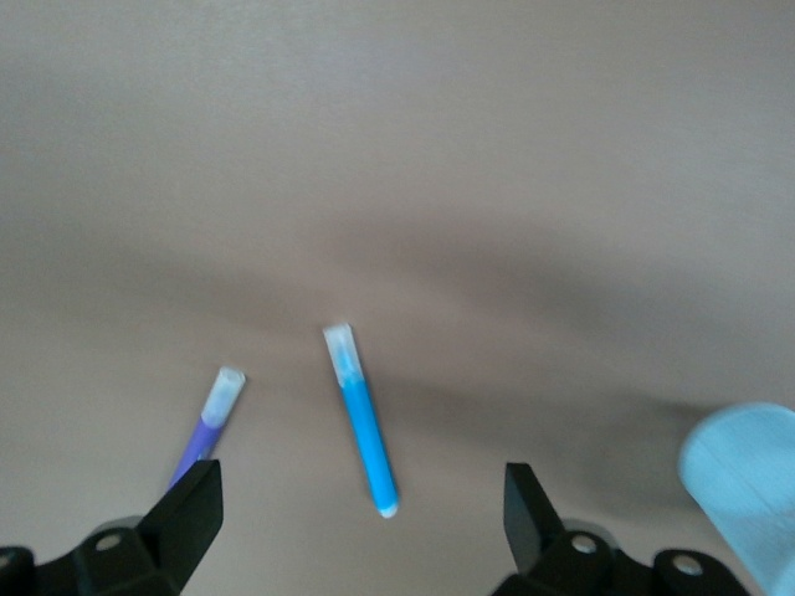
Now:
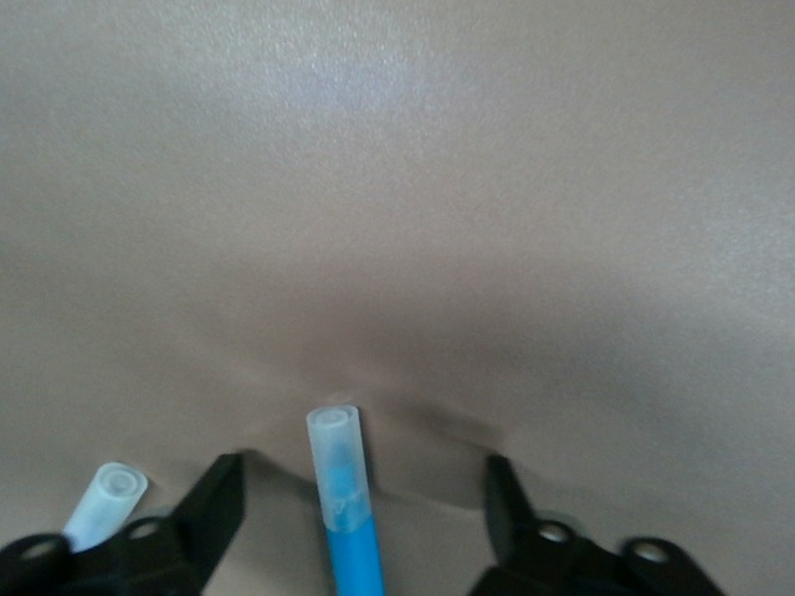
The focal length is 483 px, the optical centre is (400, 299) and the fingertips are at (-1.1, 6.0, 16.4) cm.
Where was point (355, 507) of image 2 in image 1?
[353, 374]
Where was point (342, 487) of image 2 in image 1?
[345, 365]
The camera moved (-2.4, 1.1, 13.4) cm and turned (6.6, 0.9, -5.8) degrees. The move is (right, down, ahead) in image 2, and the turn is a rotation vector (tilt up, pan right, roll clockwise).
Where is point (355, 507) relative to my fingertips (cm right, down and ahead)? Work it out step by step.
In image 1: (353, 374)
Lens distortion: small
Corrected for the turn = (353, 374) rotated by (-6.6, -0.9, 5.8) degrees = (334, 427)
Disparity in y = 427 - 507 = -80 px
Pixels from centre = 427 - 299 = 128 px
Depth = (focal length × move down - pixels from centre × move ahead) / disparity = (483 × 1.1 - 128 × 13.4) / (-80) = (531.3 - 1715.2) / (-80) = -1183.9 / (-80) = 14.8 cm
Right of the camera = (x - centre x) × depth / focal length = (355 - 400) × 14.8 / 483 = -1.4 cm
Down from the camera = (y - centre y) × depth / focal length = (507 - 299) × 14.8 / 483 = 6.4 cm
Offset = (right, down, depth) - fingertips = (-1.4, 6.4, 14.8) - (-1.1, 6.0, 16.4) = (-0.3, 0.4, -1.6) cm
Would the fingertips close on that exact spot? yes
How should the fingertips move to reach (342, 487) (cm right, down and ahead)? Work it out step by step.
In image 1: (345, 365)
Lens distortion: small
Corrected for the turn = (345, 365) rotated by (-6.6, -0.9, 5.8) degrees = (327, 416)
Disparity in y = 416 - 487 = -71 px
Pixels from centre = 416 - 299 = 117 px
Depth = (focal length × move down - pixels from centre × move ahead) / disparity = (483 × 1.1 - 117 × 13.4) / (-71) = (531.3 - 1567.8) / (-71) = -1036.5 / (-71) = 14.6 cm
Right of the camera = (x - centre x) × depth / focal length = (342 - 400) × 14.6 / 483 = -1.8 cm
Down from the camera = (y - centre y) × depth / focal length = (487 - 299) × 14.6 / 483 = 5.7 cm
Offset = (right, down, depth) - fingertips = (-1.8, 5.7, 14.6) - (-1.1, 6.0, 16.4) = (-0.7, -0.3, -1.8) cm
Would the fingertips close on that exact spot? yes
